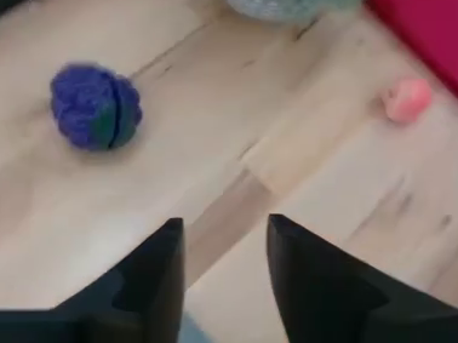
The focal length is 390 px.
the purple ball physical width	5.0 centimeters
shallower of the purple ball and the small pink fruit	The purple ball
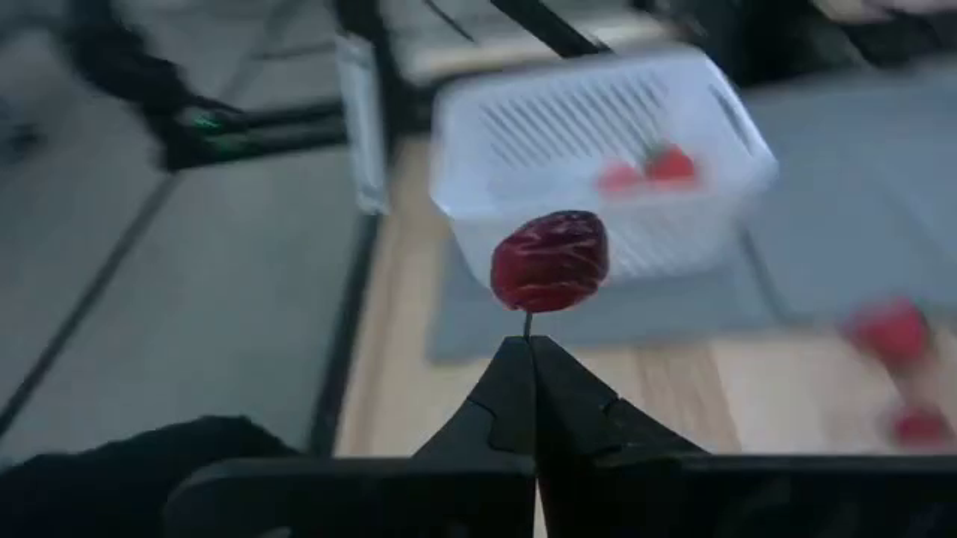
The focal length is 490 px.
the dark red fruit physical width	2.7 centimeters
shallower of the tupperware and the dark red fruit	The dark red fruit
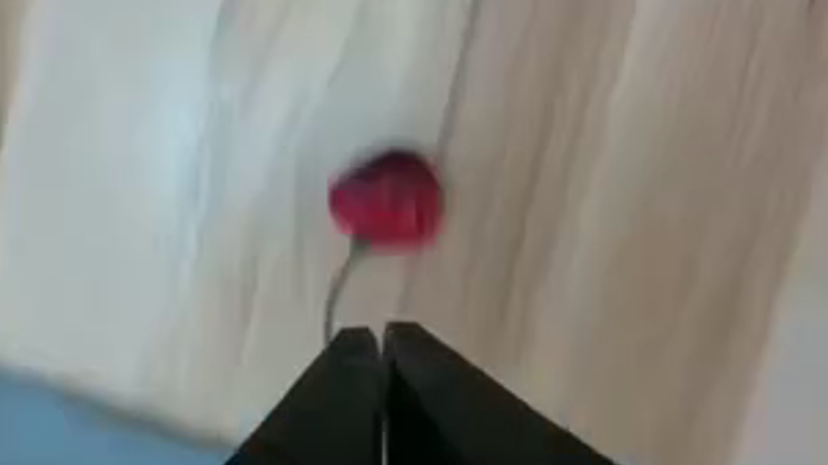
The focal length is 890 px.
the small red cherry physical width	2.5 centimeters
